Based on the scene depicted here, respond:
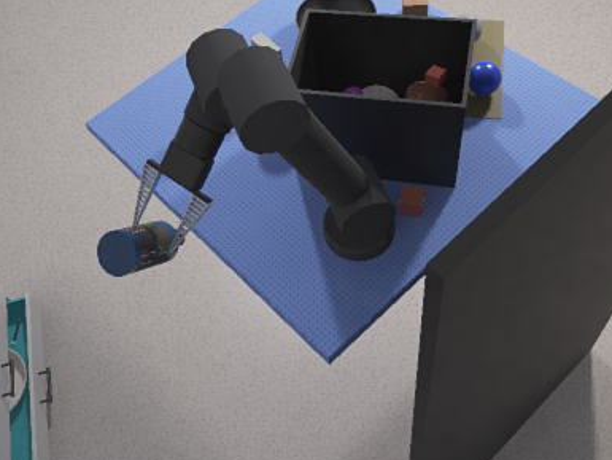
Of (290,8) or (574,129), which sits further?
(290,8)

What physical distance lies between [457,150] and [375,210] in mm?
192

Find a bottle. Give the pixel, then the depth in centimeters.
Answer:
(135,247), 99.4 centimeters

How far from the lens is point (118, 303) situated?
2.27 m

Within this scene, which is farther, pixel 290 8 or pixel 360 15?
pixel 290 8

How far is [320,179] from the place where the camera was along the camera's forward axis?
1.04 m

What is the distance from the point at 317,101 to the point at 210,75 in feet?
0.89

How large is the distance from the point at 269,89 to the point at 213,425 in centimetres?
139.7

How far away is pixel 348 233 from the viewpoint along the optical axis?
3.814ft

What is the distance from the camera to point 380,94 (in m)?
1.33

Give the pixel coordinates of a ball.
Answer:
[485,78]

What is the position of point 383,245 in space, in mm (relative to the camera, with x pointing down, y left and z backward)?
(27, -133, -1224)

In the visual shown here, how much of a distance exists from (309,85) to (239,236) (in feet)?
1.05

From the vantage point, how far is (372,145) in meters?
1.25

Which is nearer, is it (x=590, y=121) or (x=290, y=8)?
(x=590, y=121)

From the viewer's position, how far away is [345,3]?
1562mm

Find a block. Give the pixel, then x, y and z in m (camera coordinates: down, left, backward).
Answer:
[412,201], at (-0.051, -0.186, -1.251)

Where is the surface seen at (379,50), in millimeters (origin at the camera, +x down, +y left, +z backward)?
(-334, -136, -1313)

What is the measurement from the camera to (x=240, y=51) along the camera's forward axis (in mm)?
903

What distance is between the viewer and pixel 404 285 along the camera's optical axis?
47.66 inches
